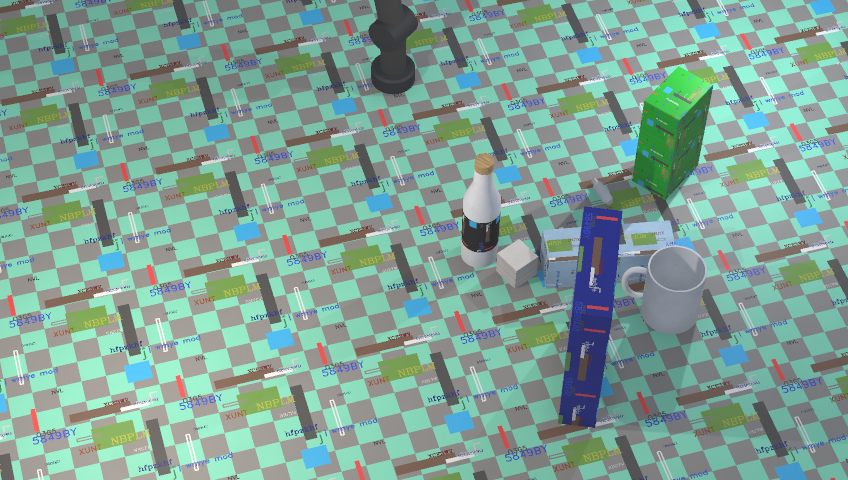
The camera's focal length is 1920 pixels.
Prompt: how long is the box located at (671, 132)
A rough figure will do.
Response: 0.2 metres

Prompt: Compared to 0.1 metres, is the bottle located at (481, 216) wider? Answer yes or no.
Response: no

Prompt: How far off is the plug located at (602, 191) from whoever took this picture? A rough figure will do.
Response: 3.2 metres

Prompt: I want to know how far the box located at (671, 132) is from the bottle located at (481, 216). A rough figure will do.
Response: 0.3 metres

